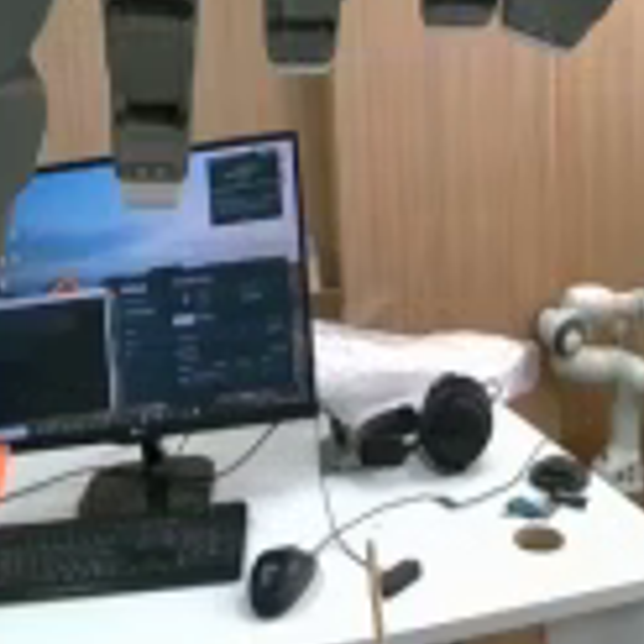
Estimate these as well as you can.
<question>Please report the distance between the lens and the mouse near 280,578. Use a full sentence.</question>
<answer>The mouse near 280,578 sits 2.7 ft from the camera.</answer>
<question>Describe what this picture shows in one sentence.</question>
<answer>Dark gripper fingers hang over a white desk holding a lit computer monitor, a keyboard, a mouse, black headphones and a few small items, with a white robot arm to the right and a wood-toned wall behind.</answer>
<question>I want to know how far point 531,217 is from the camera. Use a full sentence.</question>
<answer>Along the camera's viewing axis, point 531,217 is 9.2 ft out.</answer>
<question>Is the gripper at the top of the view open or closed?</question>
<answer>It looks open</answer>
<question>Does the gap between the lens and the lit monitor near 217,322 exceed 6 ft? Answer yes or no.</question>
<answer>No</answer>
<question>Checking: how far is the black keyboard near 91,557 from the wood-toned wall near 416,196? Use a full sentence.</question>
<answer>A straight line from the black keyboard near 91,557 to the wood-toned wall near 416,196 would be 6.5 ft long.</answer>
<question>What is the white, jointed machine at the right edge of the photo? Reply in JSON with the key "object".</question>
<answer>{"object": "robot arm"}</answer>
